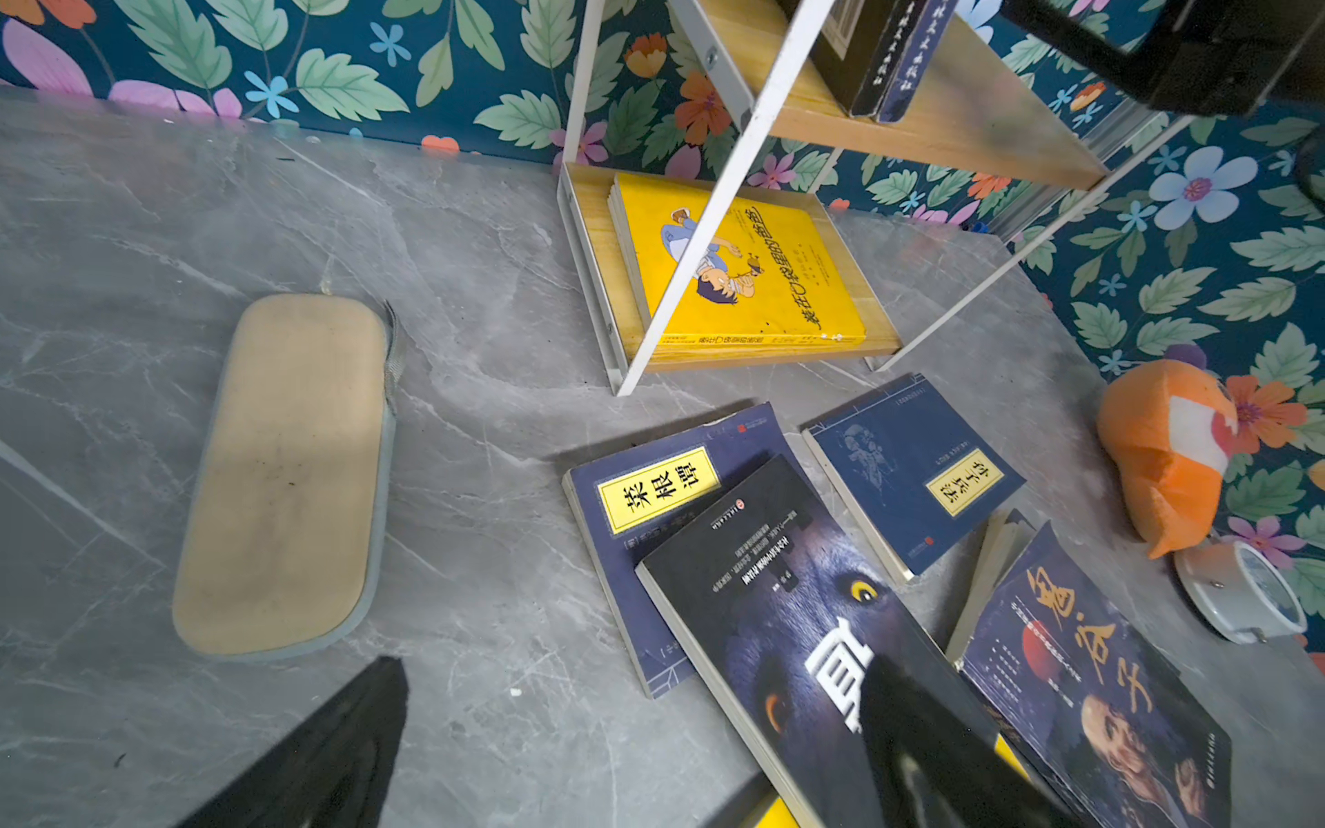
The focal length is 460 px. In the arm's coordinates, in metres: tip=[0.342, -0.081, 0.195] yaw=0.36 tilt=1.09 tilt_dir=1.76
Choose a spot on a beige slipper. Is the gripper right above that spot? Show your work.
Beige slipper: at (287, 473)
Spot straight below the gripper: (522, 729)
Error right in the picture ≈ -0.125 m
Error up in the picture ≈ 0.092 m
Picture right, in the arm's axes = (cos(yaw), sin(yaw)) = (cos(0.36), sin(0.36)) = (0.936, 0.352)
Picture up, in the arm's axes = (-sin(yaw), cos(yaw)) = (-0.352, 0.936)
Move = error right × picture right + error up × picture up = -0.125 × (0.936, 0.352) + 0.092 × (-0.352, 0.936) = (-0.149, 0.042) m
Target = tip + move = (0.342, -0.081) + (-0.149, 0.042) = (0.193, -0.039) m
Length of the move = √((-0.149)² + 0.042²) = 0.155 m
Lined up (within 0.02 m)? 0.155 ≥ 0.02, so no
